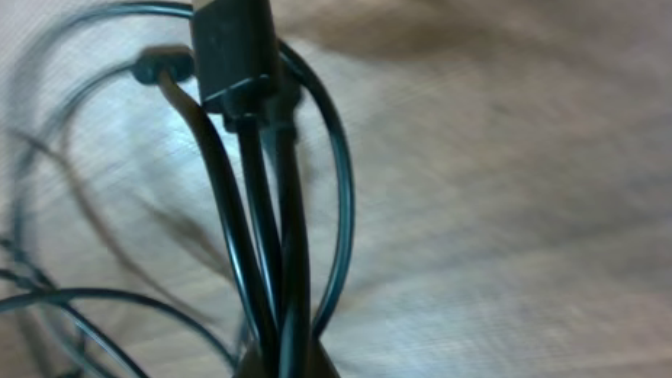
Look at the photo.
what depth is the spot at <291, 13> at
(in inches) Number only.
5.5
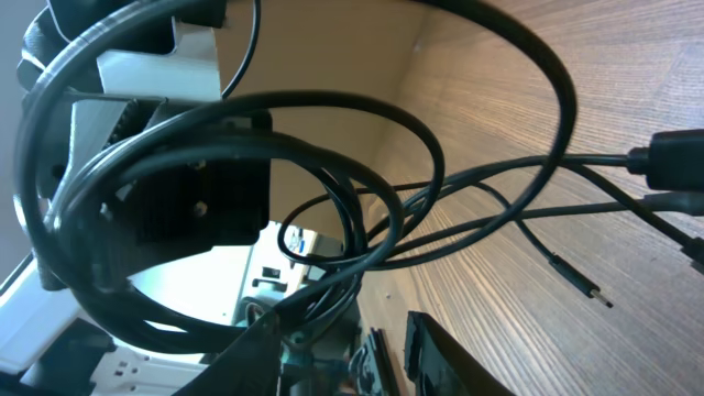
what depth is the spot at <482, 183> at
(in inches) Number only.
16.2
